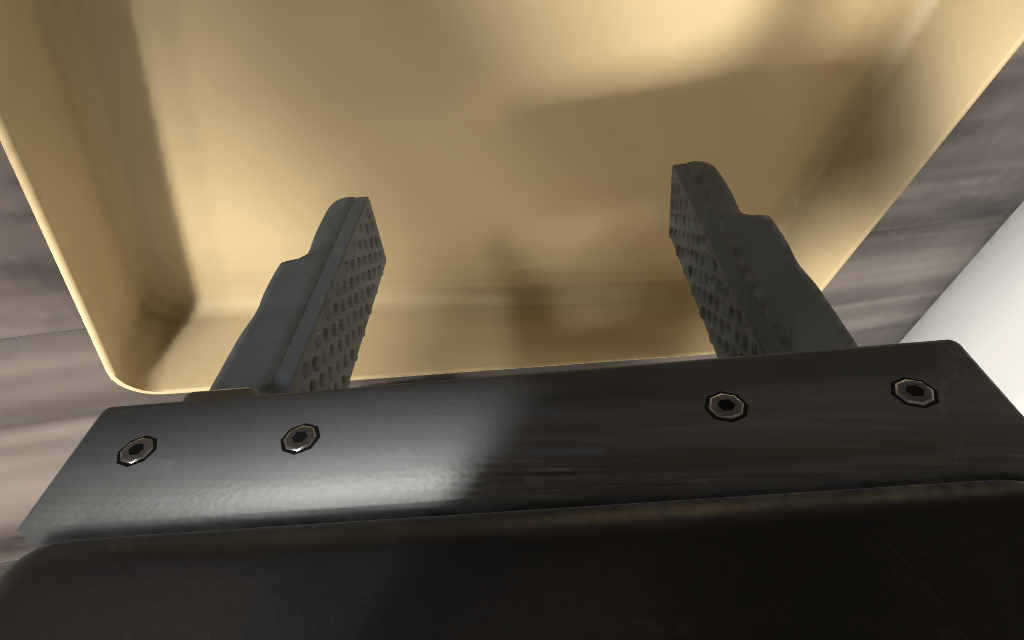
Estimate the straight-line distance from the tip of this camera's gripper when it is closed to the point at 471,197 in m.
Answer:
0.09

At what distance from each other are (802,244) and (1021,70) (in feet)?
0.37

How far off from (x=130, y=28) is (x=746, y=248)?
17.5cm

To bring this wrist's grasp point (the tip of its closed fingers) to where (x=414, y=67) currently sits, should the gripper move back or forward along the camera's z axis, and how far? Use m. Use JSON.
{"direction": "forward", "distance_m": 0.039}

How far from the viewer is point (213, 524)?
0.07 m

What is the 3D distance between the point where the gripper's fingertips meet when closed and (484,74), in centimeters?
7.3

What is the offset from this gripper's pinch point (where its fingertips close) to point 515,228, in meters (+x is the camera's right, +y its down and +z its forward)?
(-0.001, -0.012, 0.103)

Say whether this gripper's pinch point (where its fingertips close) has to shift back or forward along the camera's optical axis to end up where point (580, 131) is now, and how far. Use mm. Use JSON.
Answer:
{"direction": "forward", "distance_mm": 73}

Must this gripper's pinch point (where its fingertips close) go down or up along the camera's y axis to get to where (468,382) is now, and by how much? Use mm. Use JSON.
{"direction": "down", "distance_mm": 36}

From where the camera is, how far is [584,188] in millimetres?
257

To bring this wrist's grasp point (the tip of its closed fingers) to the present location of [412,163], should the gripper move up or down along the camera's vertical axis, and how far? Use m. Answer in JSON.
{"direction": "up", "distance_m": 0.030}

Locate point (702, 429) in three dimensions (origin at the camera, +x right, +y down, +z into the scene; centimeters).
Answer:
(2.1, 1.2, 6.9)

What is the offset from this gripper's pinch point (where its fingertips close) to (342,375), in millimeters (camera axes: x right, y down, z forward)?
(-38, 39, -34)

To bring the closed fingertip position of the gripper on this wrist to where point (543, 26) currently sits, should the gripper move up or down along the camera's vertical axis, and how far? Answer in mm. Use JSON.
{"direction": "up", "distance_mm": 68}

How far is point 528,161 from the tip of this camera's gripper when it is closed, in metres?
0.09

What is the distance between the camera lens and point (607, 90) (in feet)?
0.73

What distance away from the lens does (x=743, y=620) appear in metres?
0.05

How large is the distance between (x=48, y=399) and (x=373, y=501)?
0.29m

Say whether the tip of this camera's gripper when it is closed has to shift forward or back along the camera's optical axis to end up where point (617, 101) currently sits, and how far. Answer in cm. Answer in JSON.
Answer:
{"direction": "forward", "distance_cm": 6.7}

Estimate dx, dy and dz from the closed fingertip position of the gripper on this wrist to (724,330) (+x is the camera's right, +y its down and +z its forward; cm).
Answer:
(3.7, 2.9, -4.6)
